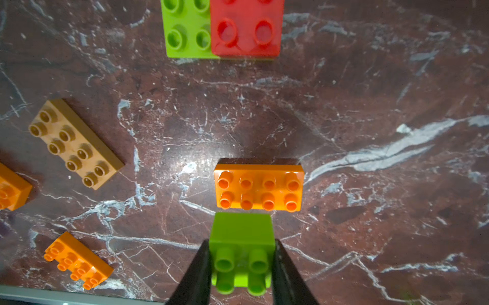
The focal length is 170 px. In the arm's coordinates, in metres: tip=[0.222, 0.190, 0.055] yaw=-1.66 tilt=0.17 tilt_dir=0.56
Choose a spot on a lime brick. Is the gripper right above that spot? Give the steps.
Lime brick: at (242, 232)
Going straight down, the gripper lands at: (241, 247)
Gap right in the image ≈ 0.000 m
Gap up in the image ≈ 0.013 m
Image right, in the arm's axes = (cos(yaw), sin(yaw)) = (cos(-1.66), sin(-1.66)) = (-0.089, -0.996)
Image up, in the arm's axes = (-sin(yaw), cos(yaw)) = (0.996, -0.089)
Move = gap right · image right + gap up · image up = 0.000 · (-0.089, -0.996) + 0.013 · (0.996, -0.089) = (0.013, -0.001) m
New position = tip + move = (0.222, 0.190) + (0.013, -0.001) = (0.235, 0.189) m
Distance to move = √(0.013² + (-0.001)²) = 0.013 m
Lined up (within 0.02 m)? 0.013 < 0.02, so yes
